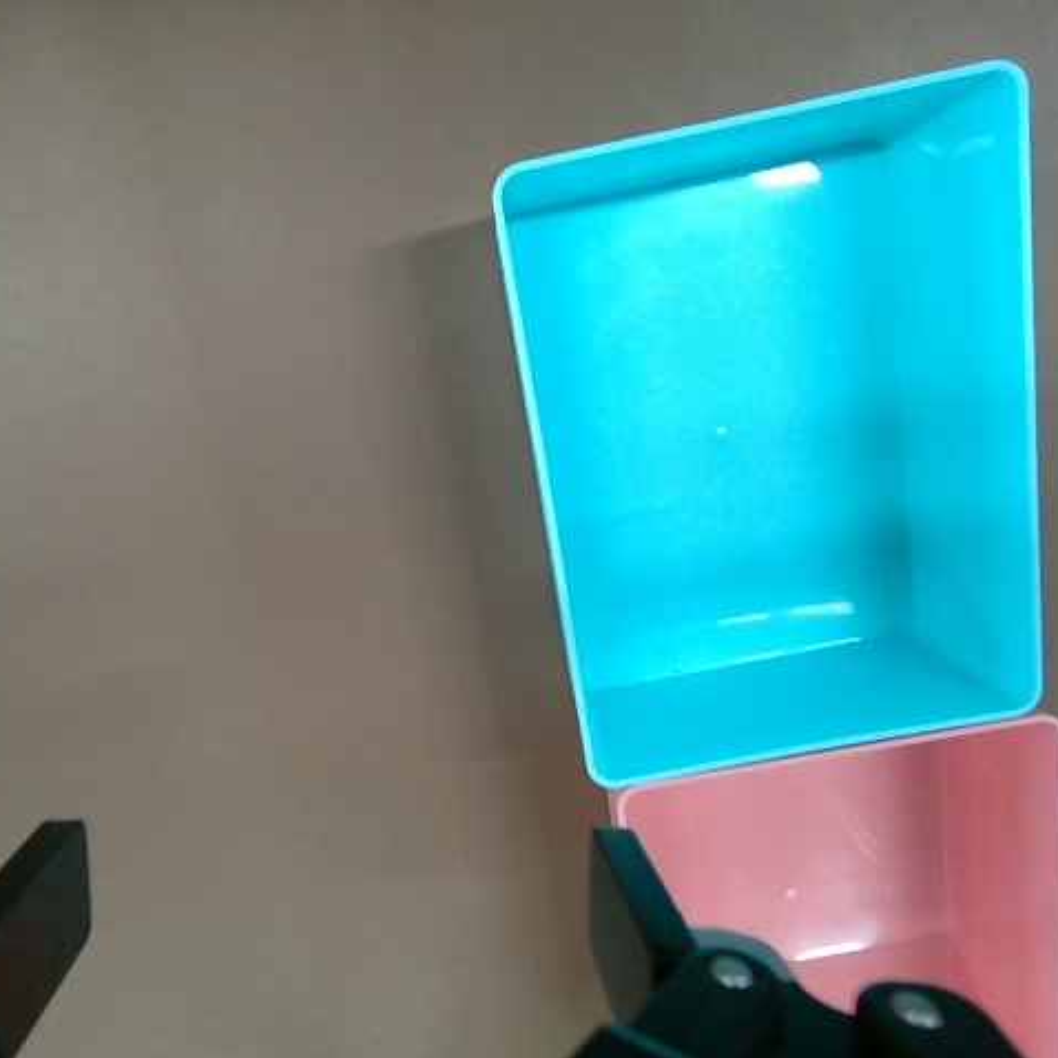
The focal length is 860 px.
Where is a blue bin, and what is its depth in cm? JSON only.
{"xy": [775, 304], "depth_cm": 50.2}
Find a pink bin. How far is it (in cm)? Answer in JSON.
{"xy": [897, 862], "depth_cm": 58.4}
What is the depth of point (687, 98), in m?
0.48
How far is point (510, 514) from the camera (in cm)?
53.3
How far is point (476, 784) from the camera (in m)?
0.58
